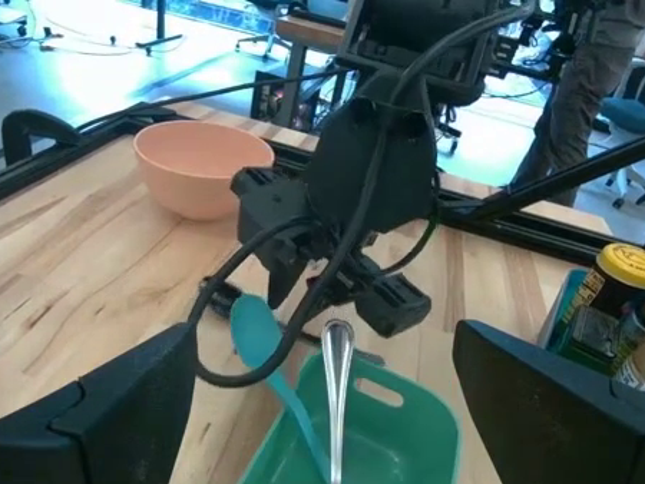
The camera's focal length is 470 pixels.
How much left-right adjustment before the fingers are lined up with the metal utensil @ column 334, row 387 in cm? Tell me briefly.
About 1.7 centimetres to the right, I think.
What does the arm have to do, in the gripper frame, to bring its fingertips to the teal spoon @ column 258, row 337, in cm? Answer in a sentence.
The gripper should go 3.2 centimetres to the left, 9.6 centimetres down and 17.5 centimetres forward.
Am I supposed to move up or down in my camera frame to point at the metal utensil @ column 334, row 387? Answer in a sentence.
Move down in the image.
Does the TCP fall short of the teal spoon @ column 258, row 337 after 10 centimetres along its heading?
yes
